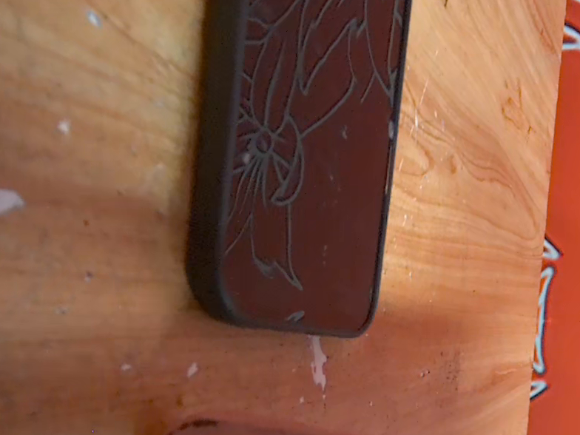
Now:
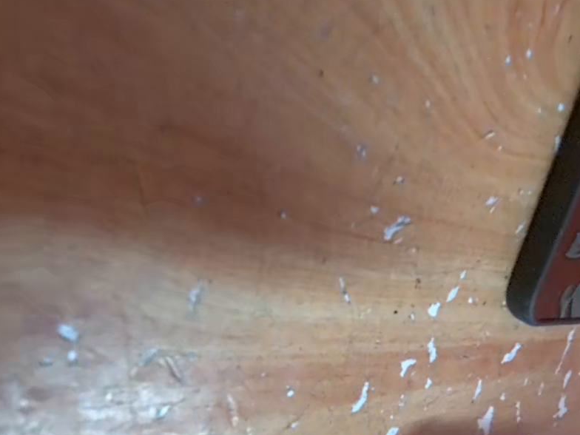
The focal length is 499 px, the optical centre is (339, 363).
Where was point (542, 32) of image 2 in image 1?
out of view
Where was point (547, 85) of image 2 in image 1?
out of view
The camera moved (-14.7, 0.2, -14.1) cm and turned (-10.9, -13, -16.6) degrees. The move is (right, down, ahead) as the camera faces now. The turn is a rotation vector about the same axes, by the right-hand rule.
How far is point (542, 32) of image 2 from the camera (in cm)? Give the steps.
Match in image 1: out of view, so can't triangulate
Depth: about 12.4 cm
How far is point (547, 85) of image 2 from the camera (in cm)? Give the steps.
Match in image 1: out of view, so can't triangulate
Depth: about 13.4 cm
